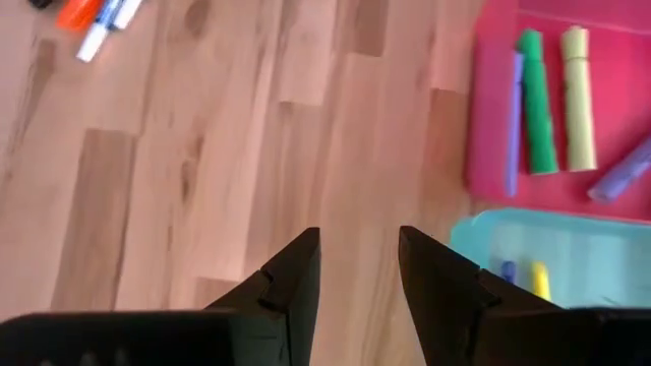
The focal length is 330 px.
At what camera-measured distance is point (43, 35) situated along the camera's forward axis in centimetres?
24.9

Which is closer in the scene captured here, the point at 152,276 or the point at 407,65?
the point at 152,276

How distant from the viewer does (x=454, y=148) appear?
274mm

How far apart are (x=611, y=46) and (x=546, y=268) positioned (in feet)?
0.681

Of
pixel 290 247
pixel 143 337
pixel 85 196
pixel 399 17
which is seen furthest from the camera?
pixel 399 17

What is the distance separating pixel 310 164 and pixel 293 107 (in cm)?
4.8

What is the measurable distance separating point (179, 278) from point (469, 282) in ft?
0.769

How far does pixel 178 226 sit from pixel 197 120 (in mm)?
83

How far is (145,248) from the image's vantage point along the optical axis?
245 millimetres

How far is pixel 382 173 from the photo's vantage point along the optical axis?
266 millimetres

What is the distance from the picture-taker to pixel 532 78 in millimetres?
265

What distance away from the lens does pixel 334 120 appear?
0.266m

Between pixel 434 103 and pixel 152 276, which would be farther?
pixel 434 103

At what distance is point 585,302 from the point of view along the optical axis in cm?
27.3

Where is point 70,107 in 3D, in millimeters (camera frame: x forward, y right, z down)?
(247, -199, -57)

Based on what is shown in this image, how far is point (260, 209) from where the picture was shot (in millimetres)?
255

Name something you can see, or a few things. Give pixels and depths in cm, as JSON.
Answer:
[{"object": "green tray", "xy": [524, 275], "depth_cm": 27.0}, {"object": "pink tray", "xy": [550, 97], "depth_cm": 28.1}]

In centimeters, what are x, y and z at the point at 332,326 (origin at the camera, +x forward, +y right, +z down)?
(25.4, 0.0, 11.1)
